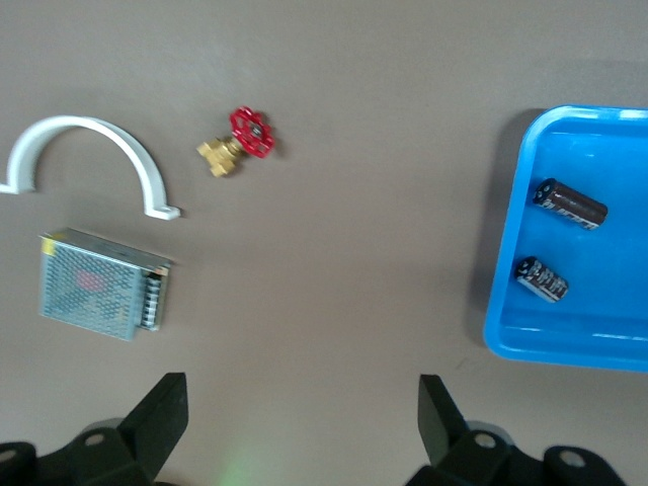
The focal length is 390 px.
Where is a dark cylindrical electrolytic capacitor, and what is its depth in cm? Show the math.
Location: (554, 196)
Edges: (537, 187), (603, 220)
Size in the image = √((603 − 537)² + (220 − 187)²) = 74 px
Actual size ≈ 6.9 cm
Distance = focal length × actual size / size in the image = 390 × 6.9 / 74 = 36.4 cm
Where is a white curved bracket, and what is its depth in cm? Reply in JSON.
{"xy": [30, 144], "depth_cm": 40.9}
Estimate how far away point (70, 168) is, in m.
0.434
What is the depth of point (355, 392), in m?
0.494
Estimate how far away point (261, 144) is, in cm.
37.4
